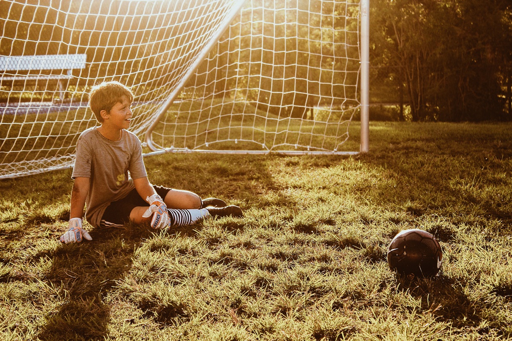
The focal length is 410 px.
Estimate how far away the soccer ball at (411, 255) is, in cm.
222.3
